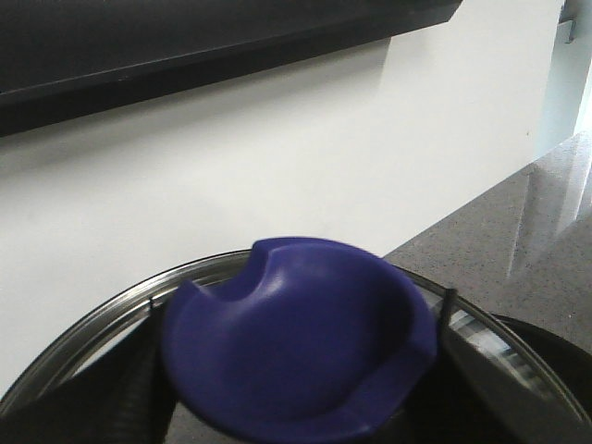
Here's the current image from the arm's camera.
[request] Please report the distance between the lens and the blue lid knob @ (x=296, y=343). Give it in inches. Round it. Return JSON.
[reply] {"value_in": 4}
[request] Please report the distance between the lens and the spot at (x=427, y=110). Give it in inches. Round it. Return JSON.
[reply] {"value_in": 22}
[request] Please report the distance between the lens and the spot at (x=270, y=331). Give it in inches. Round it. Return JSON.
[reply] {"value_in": 4}
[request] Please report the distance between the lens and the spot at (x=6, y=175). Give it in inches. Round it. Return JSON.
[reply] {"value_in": 11}
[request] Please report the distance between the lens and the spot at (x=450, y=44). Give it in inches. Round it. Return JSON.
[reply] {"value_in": 21}
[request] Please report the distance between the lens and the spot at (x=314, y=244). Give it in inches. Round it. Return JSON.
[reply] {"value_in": 4}
